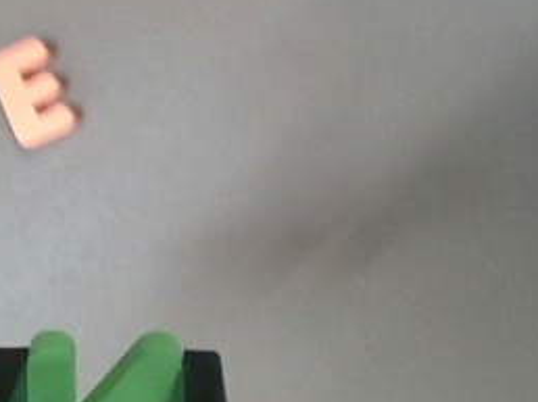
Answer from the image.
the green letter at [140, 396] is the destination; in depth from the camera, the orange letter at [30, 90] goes closer
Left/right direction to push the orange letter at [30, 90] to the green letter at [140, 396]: right.
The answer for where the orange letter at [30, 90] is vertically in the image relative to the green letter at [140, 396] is up.
